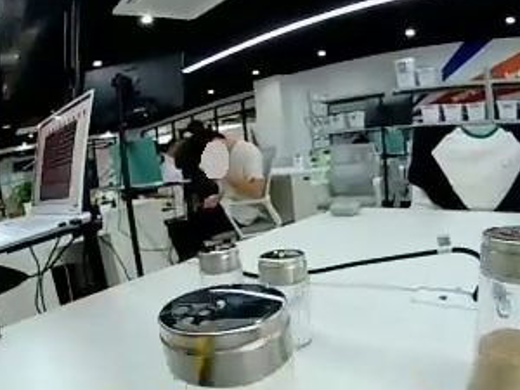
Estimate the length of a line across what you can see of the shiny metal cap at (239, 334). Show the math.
Real span ~ 4.7 cm
Edges: (164, 343), (290, 329)
Apparent span = sqrt((290 - 164)**2 + (343 - 329)**2) = 127 px
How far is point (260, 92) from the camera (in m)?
5.774
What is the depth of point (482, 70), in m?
4.141
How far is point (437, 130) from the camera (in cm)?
110.9
